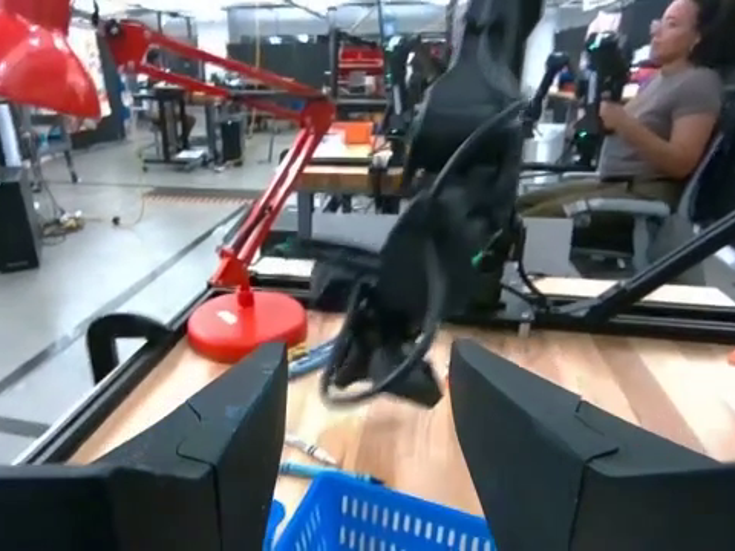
Is the fingertip distance to the blue basket near (368, 525) shorter than 17 inches?
Answer: Yep.
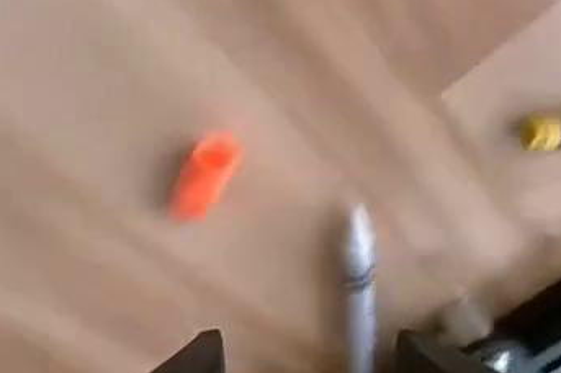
Is the fingertip distance to the grey crayon shorter than 1.6 inches?
Answer: Nope.
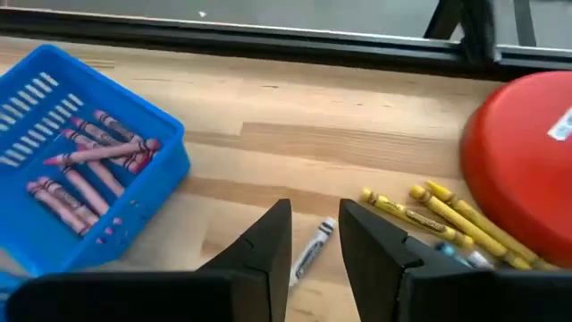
Is the fingertip distance to the grey-white crayon near (312, 250) shorter than 9 inches?
Answer: Yep.
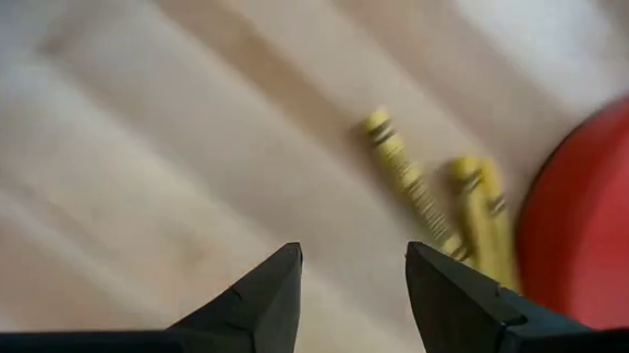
Is the fingertip distance to the yellow crayons near (419, 196) shorter than 1 inch?
Answer: Nope.
